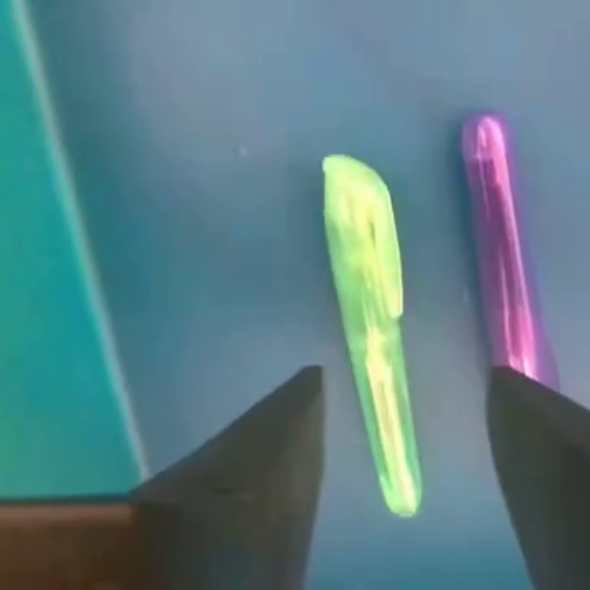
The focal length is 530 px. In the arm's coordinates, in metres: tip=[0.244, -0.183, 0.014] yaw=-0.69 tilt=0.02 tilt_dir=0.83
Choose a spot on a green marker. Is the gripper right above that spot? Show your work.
Green marker: at (374, 320)
Where the gripper would land: (403, 350)
Offset right in the image ≈ -0.007 m
Offset up in the image ≈ 0.008 m
Image right, in the arm's axes = (cos(yaw), sin(yaw)) = (cos(-0.69), sin(-0.69)) = (0.771, -0.637)
Image up, in the arm's axes = (-sin(yaw), cos(yaw)) = (0.637, 0.771)
Move = offset right × image right + offset up × image up = -0.007 × (0.771, -0.637) + 0.008 × (0.637, 0.771) = (0.000, 0.011) m
New position = tip + move = (0.244, -0.183) + (0.000, 0.011) = (0.244, -0.172) m
Distance to move = √(0.000² + 0.011²) = 0.011 m
Lined up (within 0.02 m)? 0.011 < 0.02, so yes
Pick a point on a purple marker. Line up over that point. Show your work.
Purple marker: at (502, 269)
Where the gripper would land: (403, 350)
Offset right in the image ≈ 0.022 m
Offset up in the image ≈ 0.019 m
Image right, in the arm's axes = (cos(yaw), sin(yaw)) = (cos(-0.69), sin(-0.69)) = (0.771, -0.637)
Image up, in the arm's axes = (-sin(yaw), cos(yaw)) = (0.637, 0.771)
Move = offset right × image right + offset up × image up = 0.022 × (0.771, -0.637) + 0.019 × (0.637, 0.771) = (0.029, 0.001) m
New position = tip + move = (0.244, -0.183) + (0.029, 0.001) = (0.273, -0.182) m
Distance to move = √(0.029² + 0.001²) = 0.029 m
Lined up before moving (within 0.02 m)? 0.029 ≥ 0.02, so no
